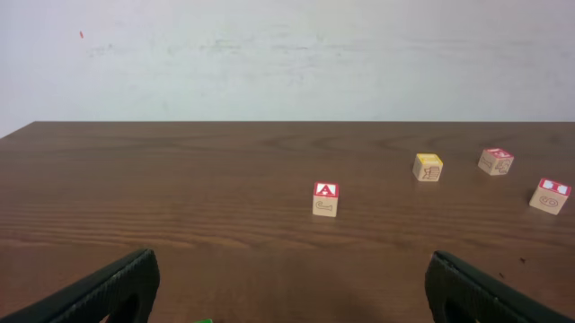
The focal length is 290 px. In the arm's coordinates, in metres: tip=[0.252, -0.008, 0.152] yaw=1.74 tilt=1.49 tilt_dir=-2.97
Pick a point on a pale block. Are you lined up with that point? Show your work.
Pale block: at (552, 192)
Spot straight below the gripper: below the picture
Offset right in the picture ≈ 0.323 m
Offset up in the picture ≈ 0.220 m
Picture right, in the arm's axes = (cos(yaw), sin(yaw)) = (cos(1.74), sin(1.74)) = (-0.168, 0.986)
Picture up, in the arm's axes = (-sin(yaw), cos(yaw)) = (-0.986, -0.168)
Move = offset right × picture right + offset up × picture up = 0.323 × (-0.168, 0.986) + 0.220 × (-0.986, -0.168) = (-0.271, 0.282) m
Target = tip + move = (0.252, -0.008) + (-0.271, 0.282) = (-0.019, 0.274) m
Distance to move = √((-0.271)² + 0.282²) = 0.391 m
Lined up (within 0.02 m)? 0.391 ≥ 0.02, so no
